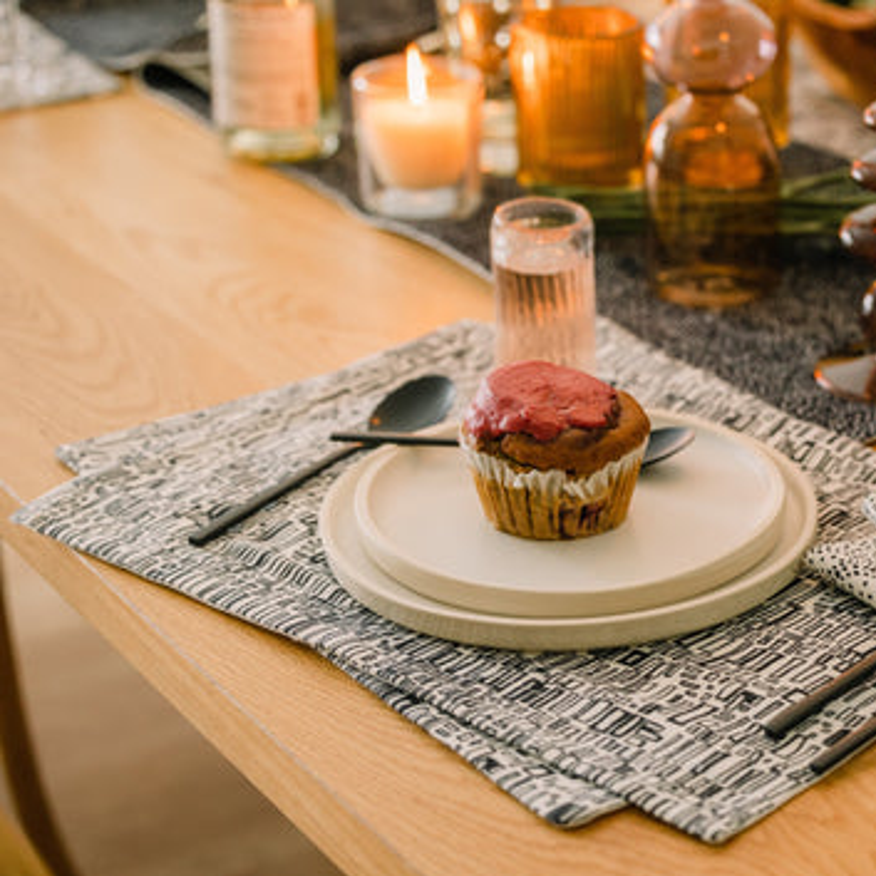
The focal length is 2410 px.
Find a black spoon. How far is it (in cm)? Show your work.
Location: (651, 455)
Endpoints: (331, 438), (691, 442)
Size in the image = sqrt((691 - 331)^2 + (442 - 438)^2) = 360 px
Actual size: about 17.4 cm
Depth = focal length * actual size / size in the image = 2410 * 17.4 / 360 = 116.5 cm
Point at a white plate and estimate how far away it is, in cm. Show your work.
Location: (567, 629)
Endpoints: (348, 589), (790, 579)
Size in the image = sqrt((790 - 348)^2 + (589 - 579)^2) = 442 px
Actual size: about 19.3 cm
Depth = focal length * actual size / size in the image = 2410 * 19.3 / 442 = 105.2 cm
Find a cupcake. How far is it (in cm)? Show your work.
Location: (552, 450)
Endpoints: (475, 398), (629, 505)
Size in the image = sqrt((629 - 475)^2 + (505 - 398)^2) = 188 px
Actual size: about 8.3 cm
Depth = focal length * actual size / size in the image = 2410 * 8.3 / 188 = 106.4 cm
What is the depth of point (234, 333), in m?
1.43
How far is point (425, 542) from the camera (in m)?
1.09
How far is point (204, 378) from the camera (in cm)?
136.0
